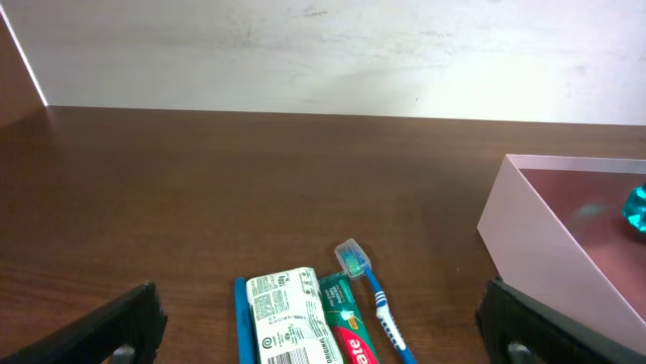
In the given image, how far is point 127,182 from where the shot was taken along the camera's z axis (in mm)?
417

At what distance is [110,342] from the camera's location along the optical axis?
0.072m

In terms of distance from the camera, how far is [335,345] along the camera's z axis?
0.224m

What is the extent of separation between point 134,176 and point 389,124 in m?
0.404

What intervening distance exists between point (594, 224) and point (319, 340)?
0.321 metres

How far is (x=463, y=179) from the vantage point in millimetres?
442

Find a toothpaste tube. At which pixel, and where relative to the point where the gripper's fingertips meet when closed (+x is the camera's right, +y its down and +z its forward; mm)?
(347, 329), offset (18, 74, 146)

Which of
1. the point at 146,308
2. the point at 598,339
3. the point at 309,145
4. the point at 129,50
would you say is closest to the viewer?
the point at 598,339

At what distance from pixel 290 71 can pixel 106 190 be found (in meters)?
0.335

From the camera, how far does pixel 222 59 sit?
559 millimetres

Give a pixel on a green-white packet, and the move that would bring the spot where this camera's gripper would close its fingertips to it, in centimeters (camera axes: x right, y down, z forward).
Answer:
(288,313), offset (-2.5, 6.0, 13.9)

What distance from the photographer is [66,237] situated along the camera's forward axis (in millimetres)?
335

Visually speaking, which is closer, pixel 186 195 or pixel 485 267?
pixel 485 267

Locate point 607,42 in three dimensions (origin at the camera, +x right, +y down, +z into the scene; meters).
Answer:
(0.455, -0.225, 0.522)

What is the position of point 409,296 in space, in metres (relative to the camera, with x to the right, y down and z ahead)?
(0.075, 0.099, 0.286)

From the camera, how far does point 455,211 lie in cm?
38.5

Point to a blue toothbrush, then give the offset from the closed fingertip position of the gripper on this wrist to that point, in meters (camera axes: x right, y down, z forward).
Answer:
(380, 301), offset (0.047, 0.063, 0.173)

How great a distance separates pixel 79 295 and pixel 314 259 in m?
0.206

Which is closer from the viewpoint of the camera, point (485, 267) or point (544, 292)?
point (544, 292)

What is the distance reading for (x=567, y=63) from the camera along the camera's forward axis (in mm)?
541
